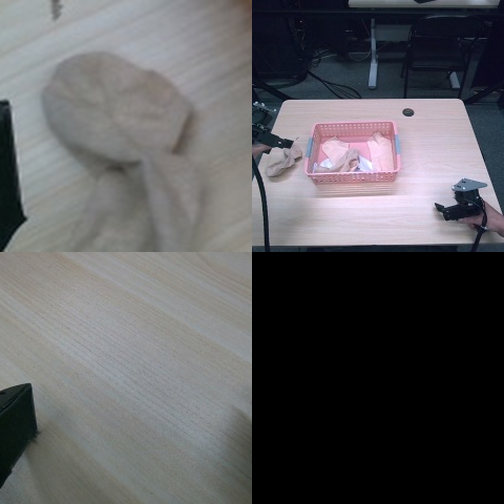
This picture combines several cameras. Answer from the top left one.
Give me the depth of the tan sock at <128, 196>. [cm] Roughly 25.5 centimeters.
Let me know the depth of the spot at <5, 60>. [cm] That's 29.3 centimeters.
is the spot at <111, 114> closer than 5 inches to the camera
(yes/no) no
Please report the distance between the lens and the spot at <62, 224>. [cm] 27.4 centimeters, roughly.
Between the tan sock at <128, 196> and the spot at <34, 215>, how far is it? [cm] Somewhere around 5.3 centimeters.
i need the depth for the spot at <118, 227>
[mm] The spot at <118, 227> sits about 264 millimeters away.
